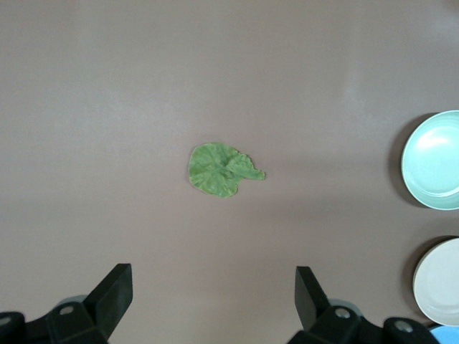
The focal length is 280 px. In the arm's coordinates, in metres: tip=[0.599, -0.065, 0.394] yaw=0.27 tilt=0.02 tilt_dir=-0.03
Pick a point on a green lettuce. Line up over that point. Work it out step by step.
Green lettuce: pixel (219, 169)
Going straight down, the gripper lands at: (222, 187)
Error right in the image ≈ -0.005 m
Error up in the image ≈ 0.037 m
Image right, in the arm's axes = (cos(yaw), sin(yaw)) = (cos(0.27), sin(0.27)) = (0.964, 0.267)
Image up, in the arm's axes = (-sin(yaw), cos(yaw)) = (-0.267, 0.964)
Move = error right × image right + error up × image up = -0.005 × (0.964, 0.267) + 0.037 × (-0.267, 0.964) = (-0.015, 0.034) m
New position = tip + move = (0.599, -0.065) + (-0.015, 0.034) = (0.584, -0.031) m
Length of the move = √((-0.015)² + 0.034²) = 0.037 m
Lined up to begin with (within 0.02 m)? 0.037 ≥ 0.02, so no
